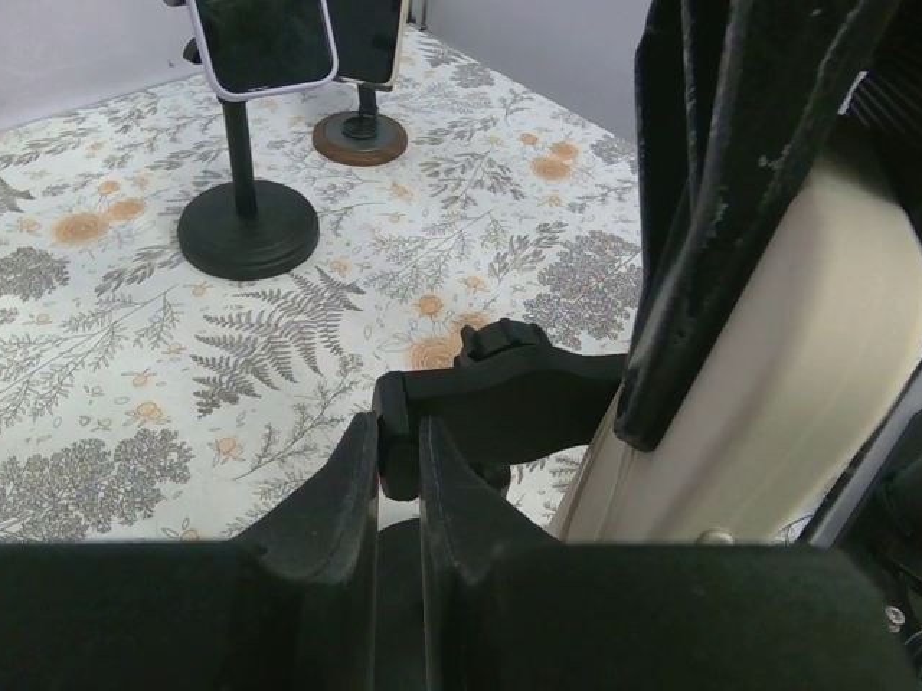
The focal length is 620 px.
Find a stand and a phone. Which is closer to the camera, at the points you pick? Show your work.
Stand: at (360, 137), depth: about 60.2 cm
Phone: at (267, 43), depth: about 34.1 cm
Comparison: 34.1 < 60.2
Answer: phone
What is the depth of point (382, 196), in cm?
55.8
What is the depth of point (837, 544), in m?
0.360
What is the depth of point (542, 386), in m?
0.153
